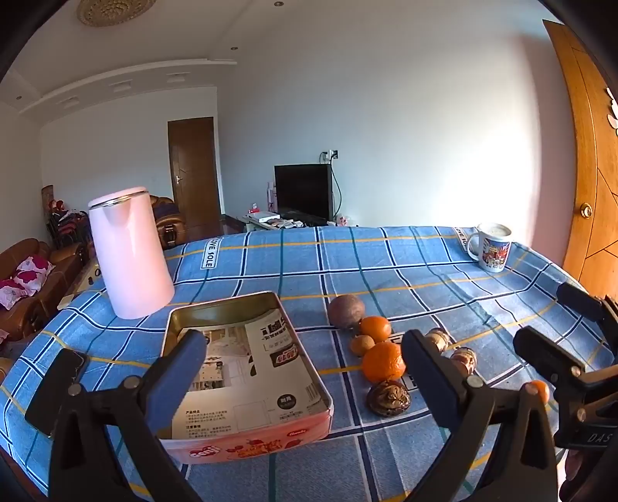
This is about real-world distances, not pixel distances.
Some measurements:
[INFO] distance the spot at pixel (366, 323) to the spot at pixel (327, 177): 60.0 in
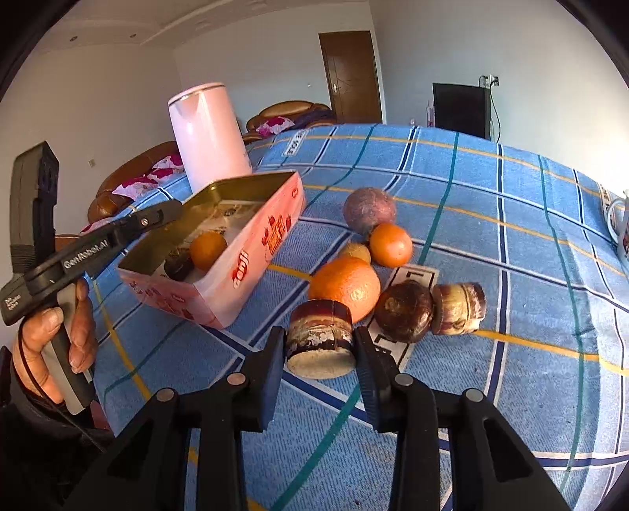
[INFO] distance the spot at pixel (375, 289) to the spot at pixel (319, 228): 5.1 in
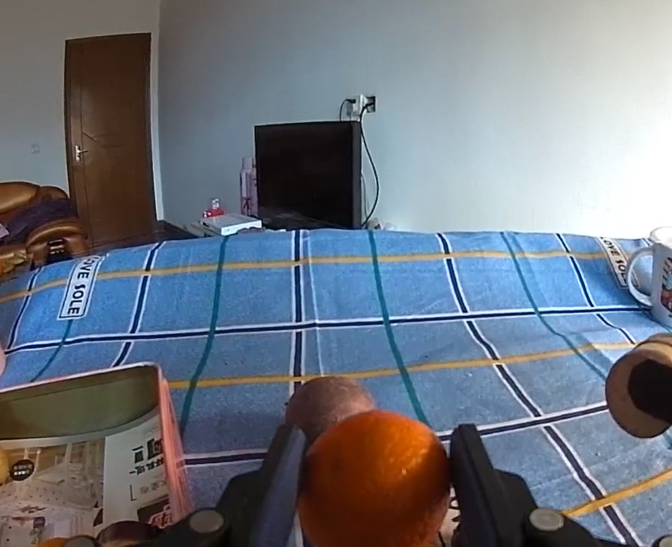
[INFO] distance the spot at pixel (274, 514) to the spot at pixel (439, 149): 61.9 in
